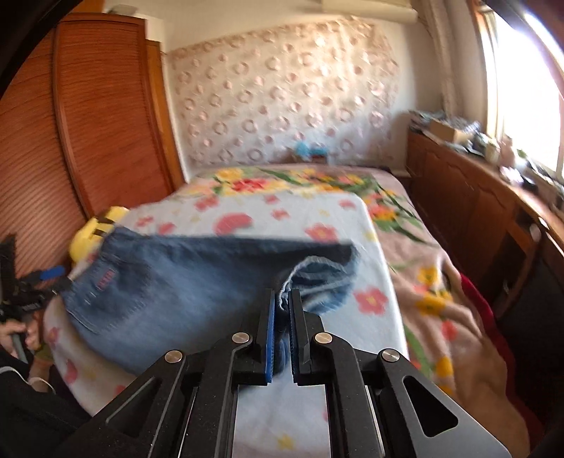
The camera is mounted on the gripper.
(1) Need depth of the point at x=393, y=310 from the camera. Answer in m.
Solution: Maybe 0.23 metres.
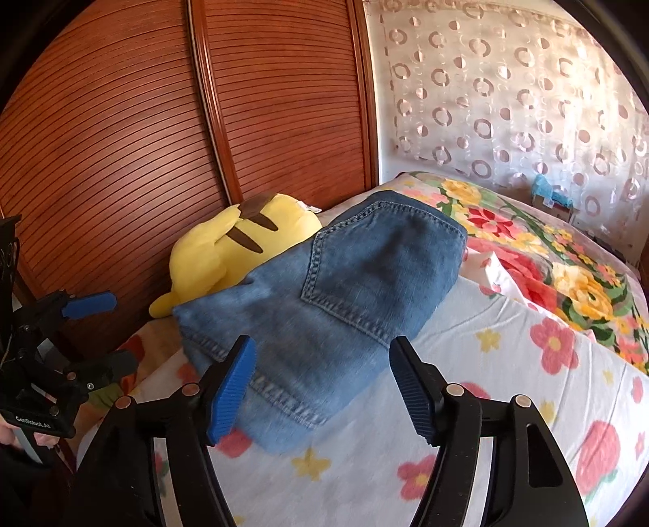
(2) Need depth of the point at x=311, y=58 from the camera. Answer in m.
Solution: Maybe 0.61 metres.
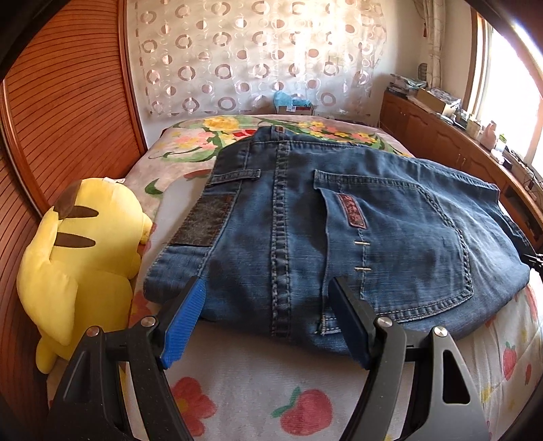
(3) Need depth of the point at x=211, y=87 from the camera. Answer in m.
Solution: Maybe 1.44 metres.
